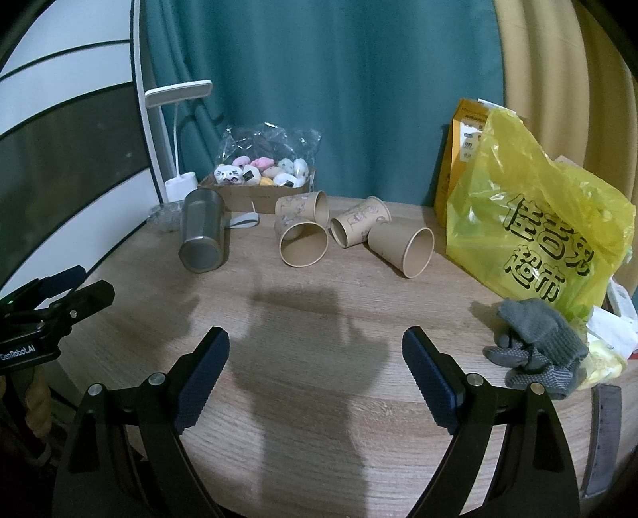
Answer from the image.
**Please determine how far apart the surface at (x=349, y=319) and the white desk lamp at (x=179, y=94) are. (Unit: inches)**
21.0 in

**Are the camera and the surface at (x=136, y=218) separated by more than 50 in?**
no

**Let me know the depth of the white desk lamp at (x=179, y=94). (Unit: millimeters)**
359 mm

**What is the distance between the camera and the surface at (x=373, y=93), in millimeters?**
397 mm

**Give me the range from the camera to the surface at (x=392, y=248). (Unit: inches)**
12.9 in

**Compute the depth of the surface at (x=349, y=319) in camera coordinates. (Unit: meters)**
0.288 m

